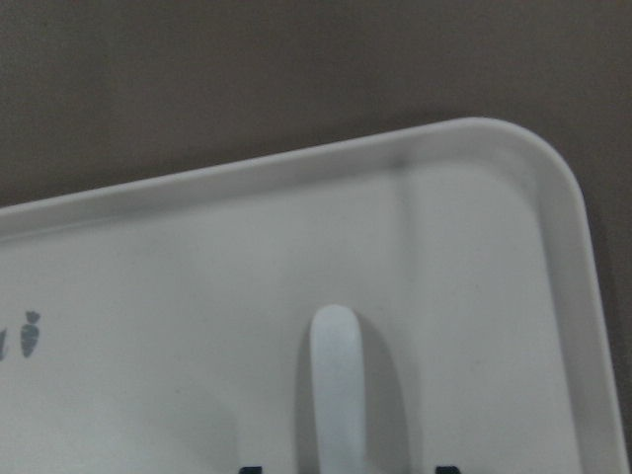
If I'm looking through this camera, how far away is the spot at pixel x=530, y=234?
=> About 6.2 inches
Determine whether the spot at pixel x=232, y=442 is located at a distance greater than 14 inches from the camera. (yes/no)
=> No
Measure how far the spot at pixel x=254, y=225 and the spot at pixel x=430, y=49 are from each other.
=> About 3.4 inches
